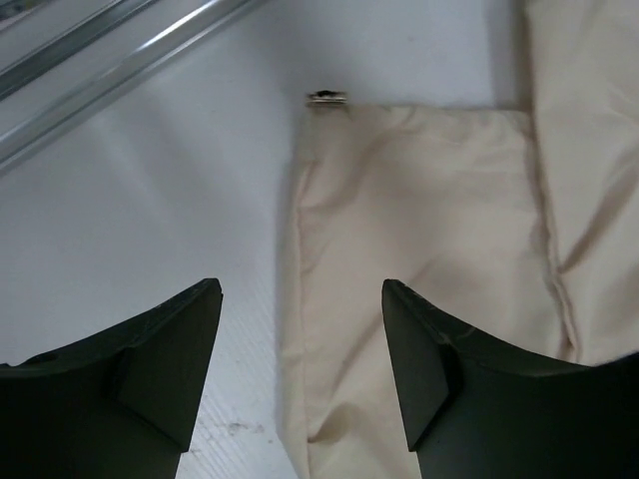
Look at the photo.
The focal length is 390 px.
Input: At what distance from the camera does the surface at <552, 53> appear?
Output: 0.276m
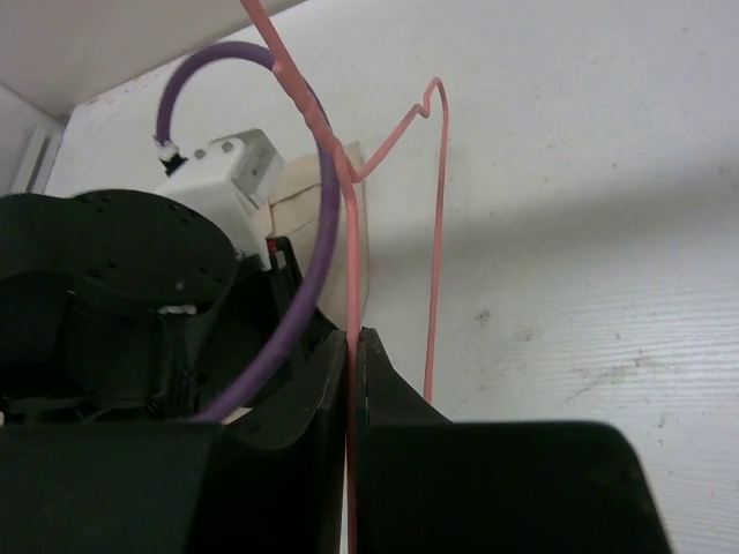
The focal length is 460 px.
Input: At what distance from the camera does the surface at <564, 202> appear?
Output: 0.317m
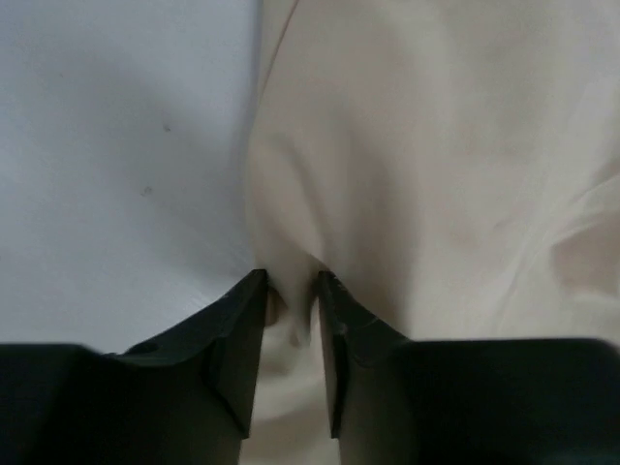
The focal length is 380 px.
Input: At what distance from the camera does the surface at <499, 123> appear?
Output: 0.137m
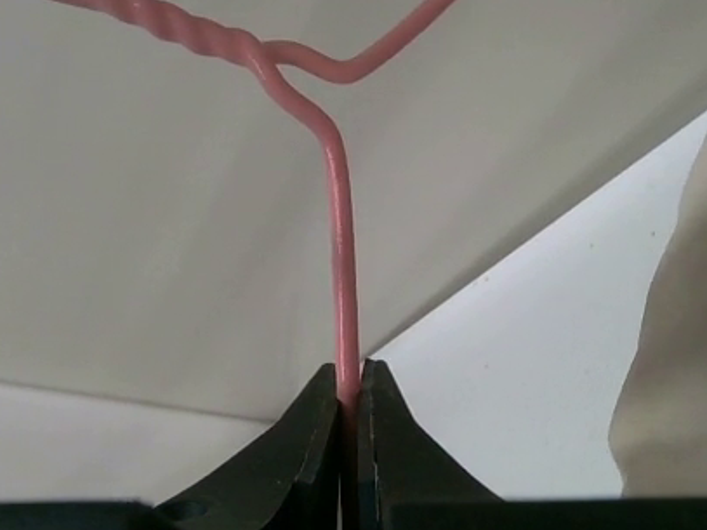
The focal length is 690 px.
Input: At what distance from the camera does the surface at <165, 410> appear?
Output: 1.143m
